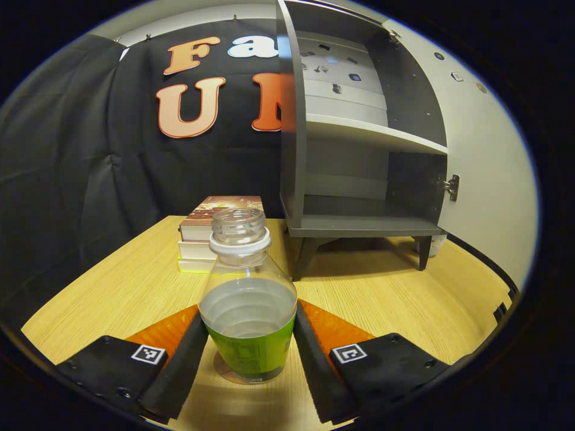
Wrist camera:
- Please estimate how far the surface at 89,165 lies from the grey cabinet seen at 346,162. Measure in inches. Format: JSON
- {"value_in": 40.8}
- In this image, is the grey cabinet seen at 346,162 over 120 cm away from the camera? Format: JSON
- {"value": false}
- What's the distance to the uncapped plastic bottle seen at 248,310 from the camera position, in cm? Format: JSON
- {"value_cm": 10.1}
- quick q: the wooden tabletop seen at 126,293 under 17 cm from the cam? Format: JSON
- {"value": false}
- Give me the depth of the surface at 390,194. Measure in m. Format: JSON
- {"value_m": 0.596}
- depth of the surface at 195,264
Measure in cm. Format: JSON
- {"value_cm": 35.0}
